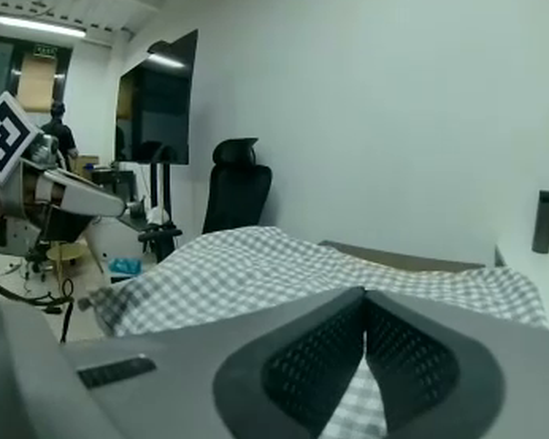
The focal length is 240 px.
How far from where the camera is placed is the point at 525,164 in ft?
1.667

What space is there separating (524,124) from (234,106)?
1.560 meters

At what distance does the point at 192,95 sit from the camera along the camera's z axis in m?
1.789

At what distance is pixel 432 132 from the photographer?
725 mm

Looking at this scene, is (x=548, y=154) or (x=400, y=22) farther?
(x=400, y=22)

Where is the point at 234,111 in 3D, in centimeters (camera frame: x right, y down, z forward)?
(-28.6, -66.7, 147.5)

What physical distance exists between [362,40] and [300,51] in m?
0.358

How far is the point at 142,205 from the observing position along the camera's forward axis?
177.2 centimetres

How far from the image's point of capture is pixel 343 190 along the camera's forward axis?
1049mm

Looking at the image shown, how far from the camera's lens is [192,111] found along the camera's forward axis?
180.0 centimetres

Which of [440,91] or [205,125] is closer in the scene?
[440,91]

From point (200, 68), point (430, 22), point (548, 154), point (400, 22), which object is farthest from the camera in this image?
point (200, 68)

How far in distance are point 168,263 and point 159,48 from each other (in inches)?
63.71

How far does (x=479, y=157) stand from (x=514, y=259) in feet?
1.284

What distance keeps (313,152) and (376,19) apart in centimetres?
70.8

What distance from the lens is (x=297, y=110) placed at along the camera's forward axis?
1.142 meters

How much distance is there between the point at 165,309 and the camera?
14.00 inches

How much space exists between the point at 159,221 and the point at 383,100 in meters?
1.517

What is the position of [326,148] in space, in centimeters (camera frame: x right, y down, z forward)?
(23.0, -33.2, 106.8)

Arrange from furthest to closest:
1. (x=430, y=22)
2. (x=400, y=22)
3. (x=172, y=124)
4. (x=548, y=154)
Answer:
(x=172, y=124) > (x=400, y=22) > (x=430, y=22) > (x=548, y=154)

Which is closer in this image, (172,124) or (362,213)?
(362,213)

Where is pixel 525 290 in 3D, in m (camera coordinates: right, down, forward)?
(0.307, 0.114, 0.197)

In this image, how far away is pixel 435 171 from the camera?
751mm
